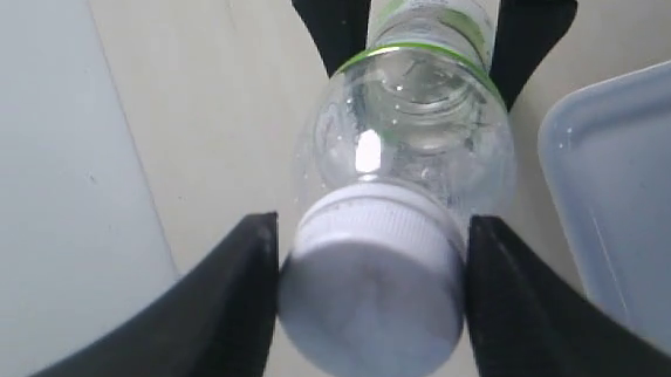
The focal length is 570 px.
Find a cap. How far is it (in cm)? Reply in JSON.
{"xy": [396, 301], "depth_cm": 8.3}
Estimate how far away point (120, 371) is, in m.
0.06
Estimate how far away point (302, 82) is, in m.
0.40
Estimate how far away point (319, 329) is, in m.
0.08
